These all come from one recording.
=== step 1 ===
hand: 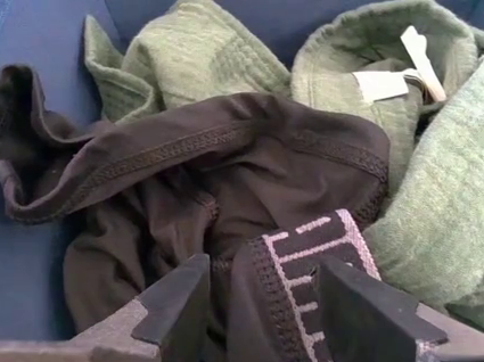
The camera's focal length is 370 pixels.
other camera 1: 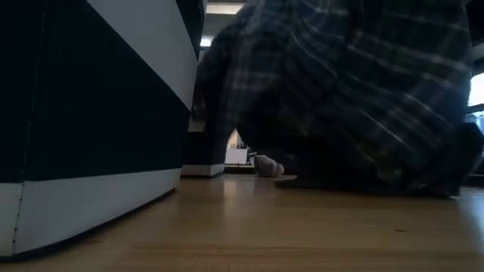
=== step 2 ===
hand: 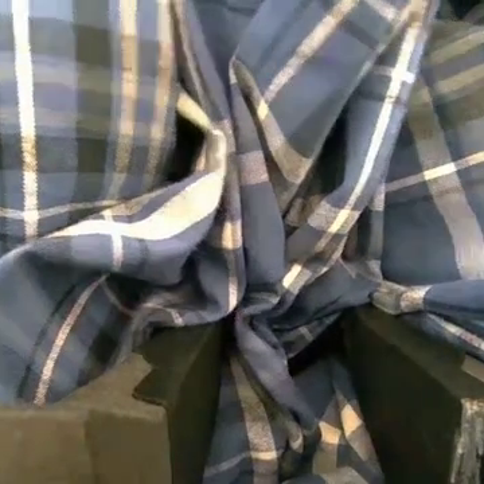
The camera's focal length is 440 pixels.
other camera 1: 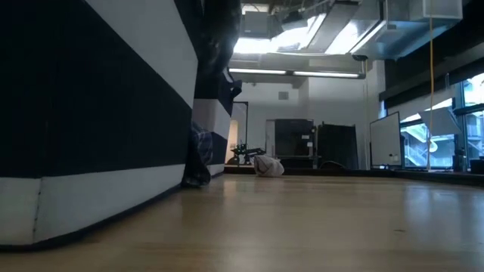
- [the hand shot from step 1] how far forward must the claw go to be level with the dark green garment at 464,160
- 2.8 centimeters
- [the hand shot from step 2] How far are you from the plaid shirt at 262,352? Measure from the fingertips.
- 2.2 centimeters
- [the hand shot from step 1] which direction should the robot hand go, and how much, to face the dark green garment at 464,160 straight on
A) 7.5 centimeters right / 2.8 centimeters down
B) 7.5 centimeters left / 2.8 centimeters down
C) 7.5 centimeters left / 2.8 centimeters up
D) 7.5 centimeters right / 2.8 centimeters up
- D
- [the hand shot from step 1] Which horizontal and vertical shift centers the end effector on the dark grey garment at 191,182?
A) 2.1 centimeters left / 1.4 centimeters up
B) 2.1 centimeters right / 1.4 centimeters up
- A
